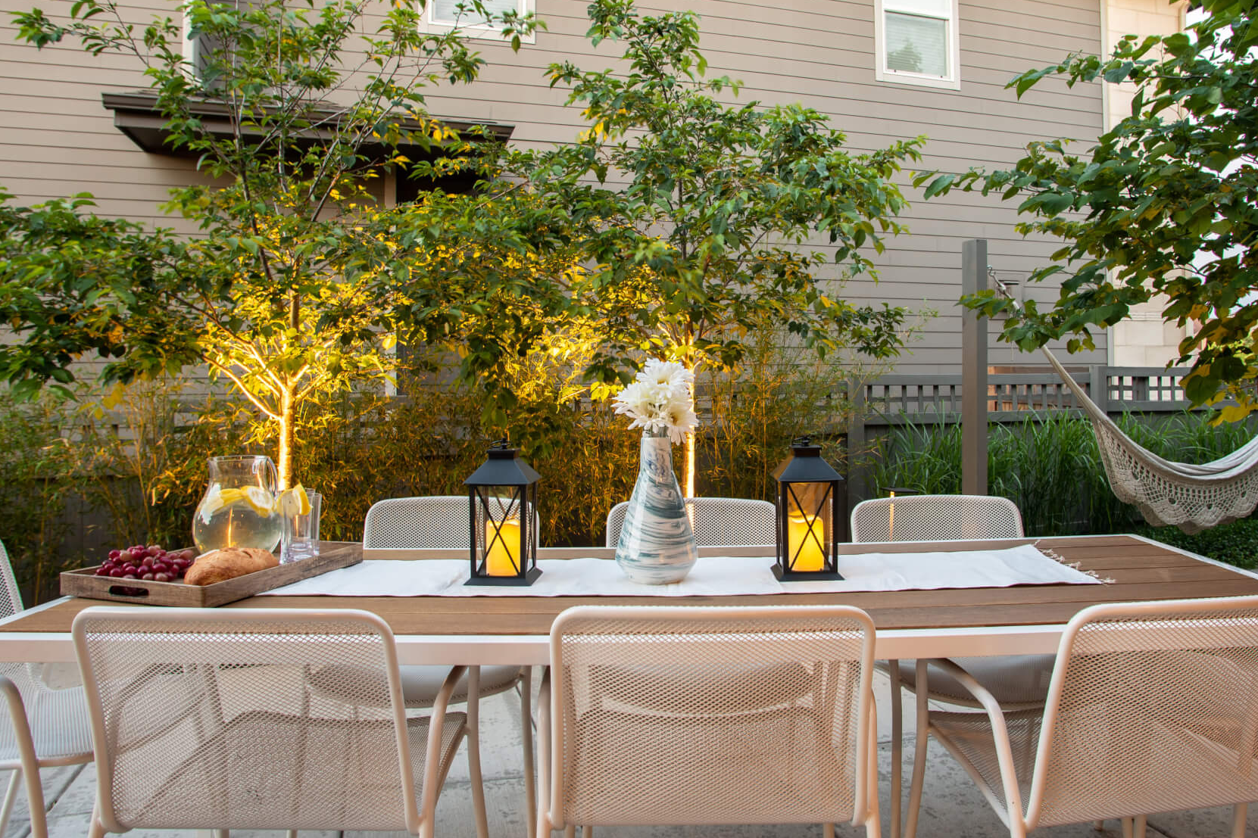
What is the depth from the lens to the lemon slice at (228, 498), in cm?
176.8
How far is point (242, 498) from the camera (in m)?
1.780
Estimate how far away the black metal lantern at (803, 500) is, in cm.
179.3
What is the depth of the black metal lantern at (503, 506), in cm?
176.4
